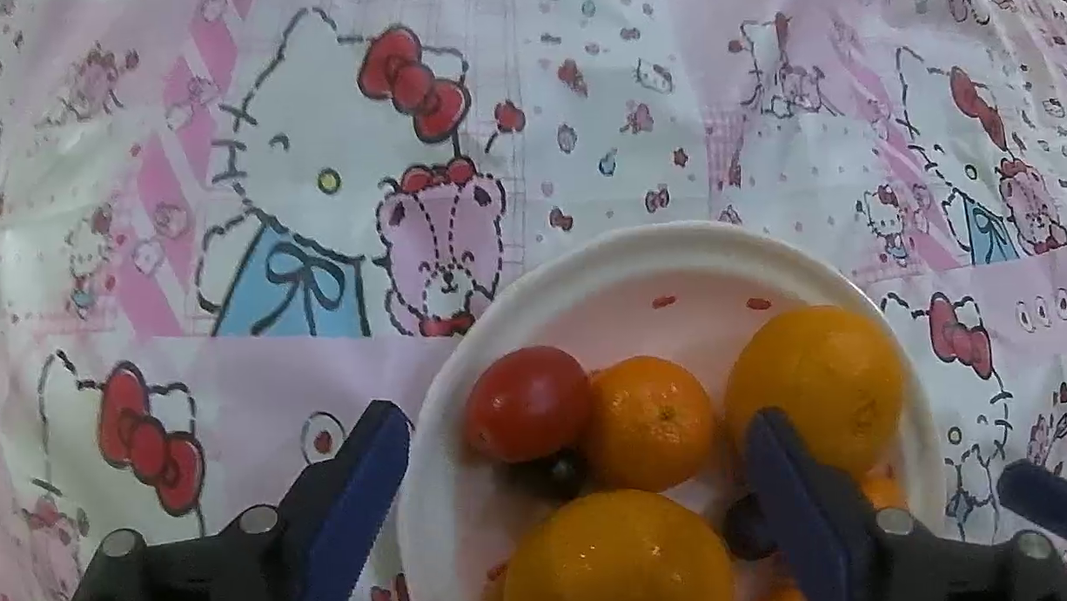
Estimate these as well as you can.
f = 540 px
If the two vertical halves of the frame changed places, would the dark grape at [748, 536] be found to the right of the centre line? -> no
Were the dark grape at [748, 536] and the red tomato at [530, 406] swapped, would the camera then see the red tomato at [530, 406] to the left or right of the dark grape at [748, 536]? -> right
Tearing strips off a print of this image starting at its top, which of the dark grape at [748, 536] or the red tomato at [530, 406] is torn away first? -> the red tomato
